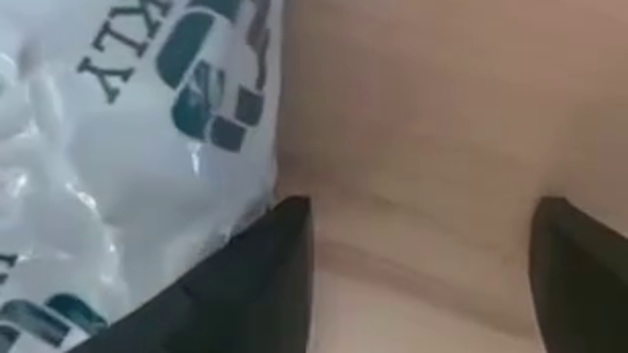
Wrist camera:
Query: Estimate depth: pixel (569, 39). [cm]
Result: ~9.0 cm
Query: does pixel (610, 152) exceed 5 cm in distance from the camera
Result: yes
Query: Which one's nearer, pixel (190, 276) or pixel (347, 78)?
Result: pixel (190, 276)
Query: What is the true 3D distance from pixel (60, 180) to pixel (610, 152) in cm?
Result: ~7.4 cm
Query: Does pixel (60, 180) sit beyond the 20 cm mark from the camera?
Result: no
